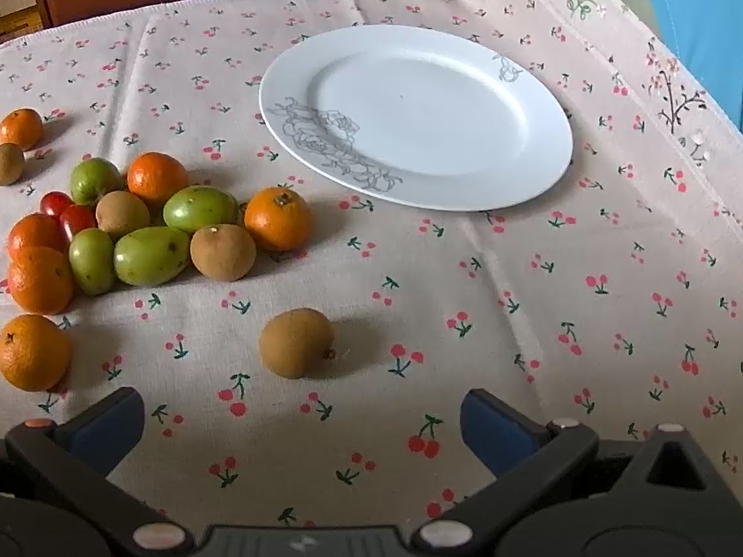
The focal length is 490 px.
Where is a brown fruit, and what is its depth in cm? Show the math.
Position in the image: (296, 341)
Endpoints: (259, 353), (334, 334)
Size in the image = √((334 − 259)² + (353 − 334)²) = 77 px
Actual size ≈ 3.0 cm
Distance = focal length × actual size / size in the image = 490 × 3.0 / 77 = 19.1 cm
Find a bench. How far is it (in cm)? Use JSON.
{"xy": [636, 256], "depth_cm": 23.0}
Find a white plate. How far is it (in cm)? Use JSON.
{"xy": [416, 116], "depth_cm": 29.8}
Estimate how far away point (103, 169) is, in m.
0.241
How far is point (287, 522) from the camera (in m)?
0.162
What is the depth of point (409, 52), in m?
0.341
